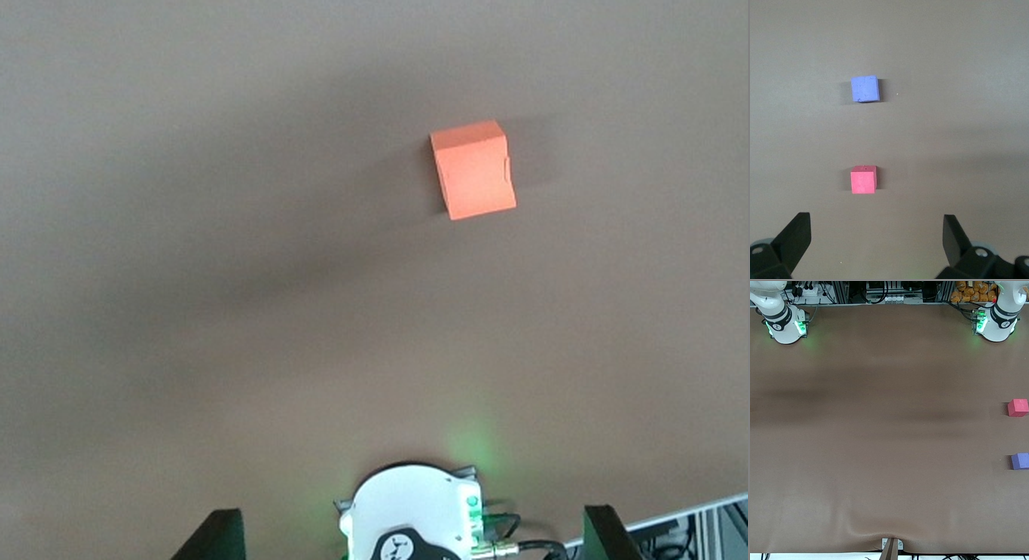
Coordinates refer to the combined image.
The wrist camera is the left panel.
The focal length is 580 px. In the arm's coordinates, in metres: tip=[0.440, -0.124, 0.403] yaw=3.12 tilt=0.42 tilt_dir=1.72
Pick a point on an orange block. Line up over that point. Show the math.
Orange block: pixel (472, 170)
Going straight down, the gripper lands at: (400, 141)
Gap right in the image ≈ 0.057 m
Gap up in the image ≈ -0.011 m
Image right, in the arm's axes = (cos(yaw), sin(yaw)) = (cos(3.12), sin(3.12)) = (-1.000, 0.022)
Image up, in the arm's axes = (-sin(yaw), cos(yaw)) = (-0.022, -1.000)
Move = gap right × image right + gap up × image up = 0.057 × (-1.000, 0.022) + (-0.011) × (-0.022, -1.000) = (-0.057, 0.012) m
New position = tip + move = (0.440, -0.124) + (-0.057, 0.012) = (0.383, -0.112) m
Distance to move = √((-0.057)² + 0.012²) = 0.058 m
Lined up already (within 0.02 m)? 0.058 ≥ 0.02, so no
